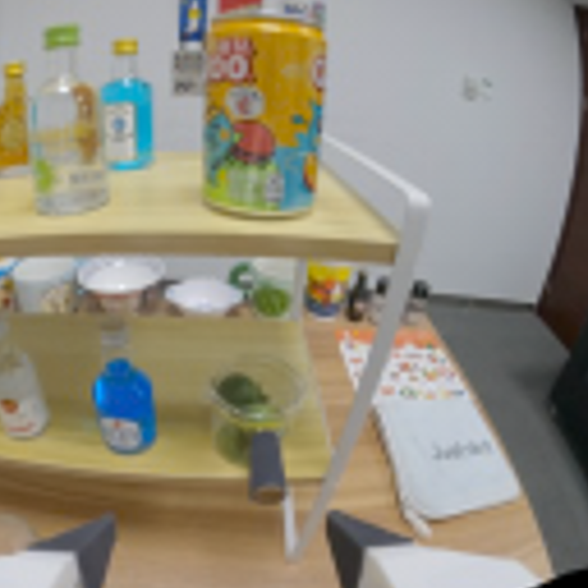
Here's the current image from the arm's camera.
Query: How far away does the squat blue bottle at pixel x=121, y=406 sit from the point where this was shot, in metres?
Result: 0.223 m
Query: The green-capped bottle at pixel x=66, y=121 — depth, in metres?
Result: 0.147 m
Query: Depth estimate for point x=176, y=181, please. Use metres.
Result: 0.231 m
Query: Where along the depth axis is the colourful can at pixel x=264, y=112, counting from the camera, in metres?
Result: 0.152 m
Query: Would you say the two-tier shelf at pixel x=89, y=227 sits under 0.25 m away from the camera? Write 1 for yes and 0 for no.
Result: 1
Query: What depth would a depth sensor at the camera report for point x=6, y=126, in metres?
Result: 0.223 m
